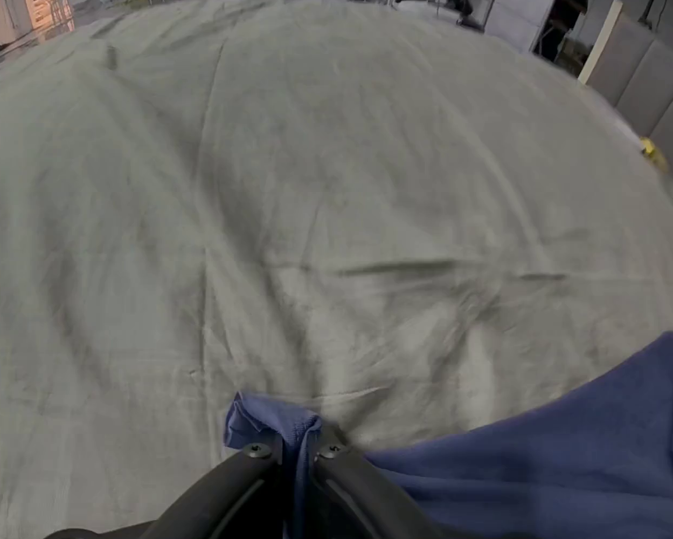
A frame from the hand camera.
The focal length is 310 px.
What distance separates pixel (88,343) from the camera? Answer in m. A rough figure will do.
About 0.09 m from the camera.
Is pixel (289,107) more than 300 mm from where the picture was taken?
No.
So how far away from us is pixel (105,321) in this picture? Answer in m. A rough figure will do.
Maybe 0.10 m.
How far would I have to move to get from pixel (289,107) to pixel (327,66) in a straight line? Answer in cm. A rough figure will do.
I get 10 cm.
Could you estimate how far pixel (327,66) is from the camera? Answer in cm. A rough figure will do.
26 cm.
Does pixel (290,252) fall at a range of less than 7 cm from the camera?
No.
